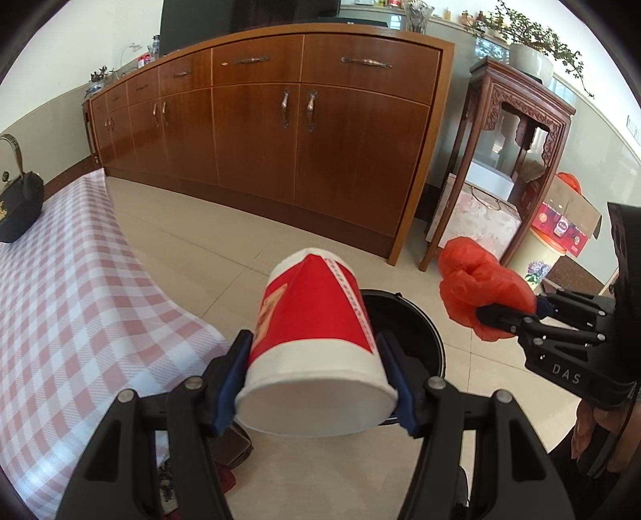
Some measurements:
The straight-line distance between the black round trash bin at (417,331) and the bag at (476,280) is 300 millimetres.
Of pixel (476,169) and the bag at (476,280), the more remote from the camera is pixel (476,169).
The depth of the black round trash bin at (417,331) is 416 millimetres.
